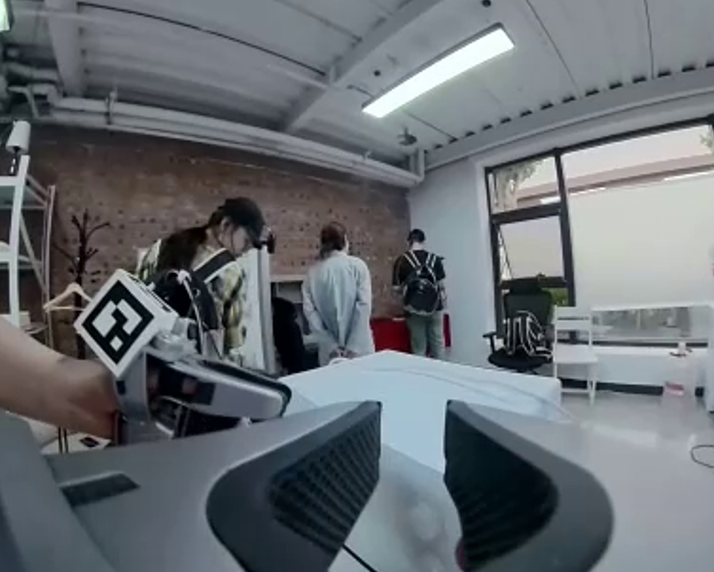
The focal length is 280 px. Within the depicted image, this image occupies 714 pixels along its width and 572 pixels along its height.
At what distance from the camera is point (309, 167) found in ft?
10.33

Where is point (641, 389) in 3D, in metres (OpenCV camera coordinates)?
(2.512, 1.029, 1.749)

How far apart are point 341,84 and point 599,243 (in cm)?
290.1

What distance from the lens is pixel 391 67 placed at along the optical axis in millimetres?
1934

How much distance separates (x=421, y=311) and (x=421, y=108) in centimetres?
206.0

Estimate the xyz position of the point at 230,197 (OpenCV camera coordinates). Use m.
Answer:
(-1.234, -0.815, 2.647)

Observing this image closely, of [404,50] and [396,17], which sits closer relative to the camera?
[396,17]

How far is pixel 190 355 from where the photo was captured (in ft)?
0.92

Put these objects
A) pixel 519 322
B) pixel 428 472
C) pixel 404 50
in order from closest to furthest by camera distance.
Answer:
pixel 428 472 < pixel 404 50 < pixel 519 322

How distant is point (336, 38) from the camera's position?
1646mm

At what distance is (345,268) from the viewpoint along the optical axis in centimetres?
164.5

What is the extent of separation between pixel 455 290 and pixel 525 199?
1467 mm

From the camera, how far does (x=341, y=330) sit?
5.296ft

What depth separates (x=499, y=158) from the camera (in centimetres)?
298.5

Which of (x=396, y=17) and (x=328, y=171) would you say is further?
(x=328, y=171)

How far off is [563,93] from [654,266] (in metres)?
1.95

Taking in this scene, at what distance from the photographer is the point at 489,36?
112.7cm

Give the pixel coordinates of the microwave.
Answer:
(447, 396)
